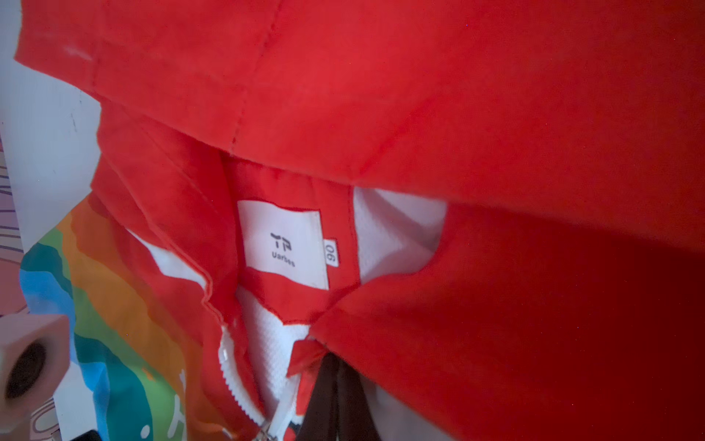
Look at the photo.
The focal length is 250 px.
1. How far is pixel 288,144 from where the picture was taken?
It's roughly 7.7 centimeters from the lens.
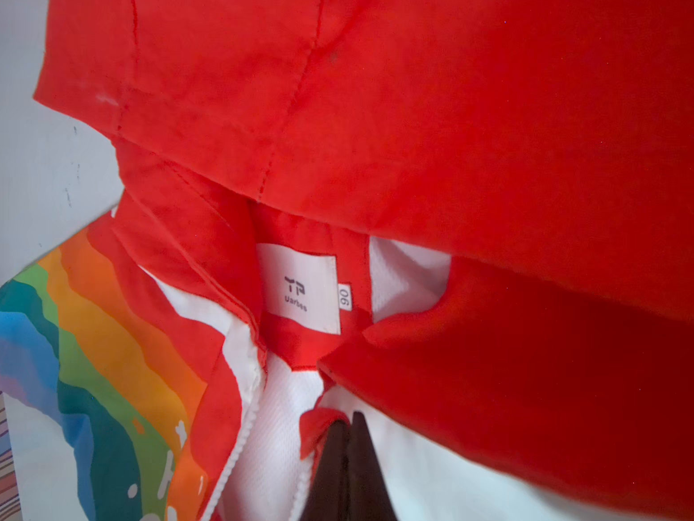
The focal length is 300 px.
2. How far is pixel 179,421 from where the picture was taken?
It's roughly 19.5 centimeters from the lens.
